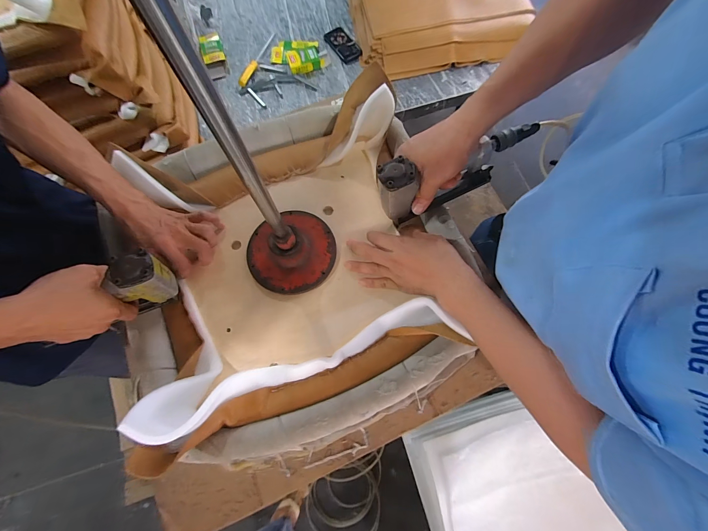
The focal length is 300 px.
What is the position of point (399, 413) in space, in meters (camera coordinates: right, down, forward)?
(0.071, 0.232, 0.476)

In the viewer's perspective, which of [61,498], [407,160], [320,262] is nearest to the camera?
[407,160]

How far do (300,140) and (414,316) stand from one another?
1.308ft

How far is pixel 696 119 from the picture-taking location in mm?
159

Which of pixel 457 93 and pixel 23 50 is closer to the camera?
pixel 23 50

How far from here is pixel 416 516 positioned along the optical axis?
132.0cm

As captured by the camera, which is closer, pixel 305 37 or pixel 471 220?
pixel 305 37

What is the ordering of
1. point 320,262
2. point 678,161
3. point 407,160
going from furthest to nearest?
point 320,262
point 407,160
point 678,161

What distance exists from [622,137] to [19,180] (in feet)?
2.59

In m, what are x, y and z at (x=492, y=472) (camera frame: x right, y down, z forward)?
(0.411, 0.611, 0.895)

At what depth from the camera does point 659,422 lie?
6.60 inches

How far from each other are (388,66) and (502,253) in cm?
98.8

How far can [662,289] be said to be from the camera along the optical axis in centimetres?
16.2

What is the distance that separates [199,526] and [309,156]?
0.60 meters

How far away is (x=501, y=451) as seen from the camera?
921mm

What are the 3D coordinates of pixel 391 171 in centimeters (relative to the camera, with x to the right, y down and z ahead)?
(4.9, -12.5, 40.1)

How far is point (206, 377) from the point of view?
418 millimetres

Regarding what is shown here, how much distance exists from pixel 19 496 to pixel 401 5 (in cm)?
246.8

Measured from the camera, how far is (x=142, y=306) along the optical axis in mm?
454

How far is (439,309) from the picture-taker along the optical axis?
42.0 centimetres

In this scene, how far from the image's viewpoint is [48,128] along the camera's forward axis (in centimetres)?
42.4

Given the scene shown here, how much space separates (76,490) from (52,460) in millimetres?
271
